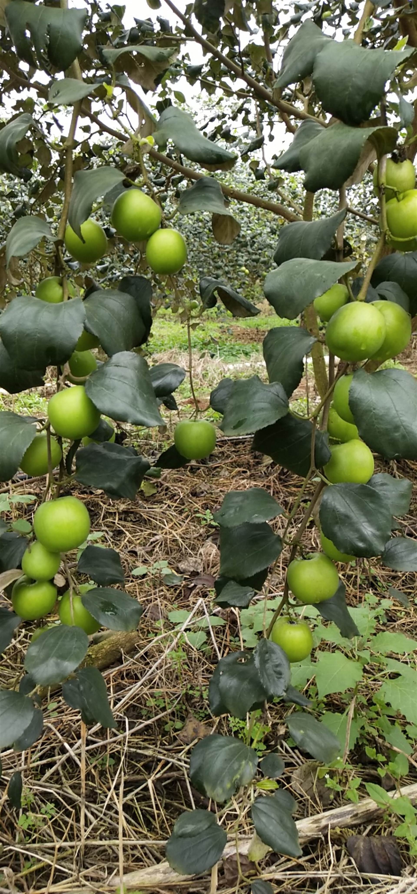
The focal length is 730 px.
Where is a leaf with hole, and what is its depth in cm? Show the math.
Position in the image: (301, 283)
Edges: (267, 299), (355, 261)
Apparent span = √((355 - 267)² + (299 - 261)²) = 96 px
True span ≈ 7.5 cm
Depth = focal length · true span / apparent span = 730 · 7.5 / 96 = 57.0 cm
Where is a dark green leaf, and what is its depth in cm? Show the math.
Position in the image: (342, 152)
Edges: (305, 171), (392, 127)
Apparent span = √((392 - 305)² + (171 - 127)²) = 97 px
True span ≈ 7.8 cm
Depth = focal length · true span / apparent span = 730 · 7.8 / 97 = 58.7 cm
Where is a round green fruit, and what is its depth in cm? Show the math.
Position in the image: (355, 332)
Edges: (334, 353), (377, 308)
Apparent span = √((377 - 334)² + (353 - 308)²) = 62 px
True span ≈ 4.9 cm
Depth = focal length · true span / apparent span = 730 · 4.9 / 62 = 57.7 cm
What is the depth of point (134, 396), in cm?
59.7
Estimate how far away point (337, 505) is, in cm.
65.2
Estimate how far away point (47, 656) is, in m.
0.655
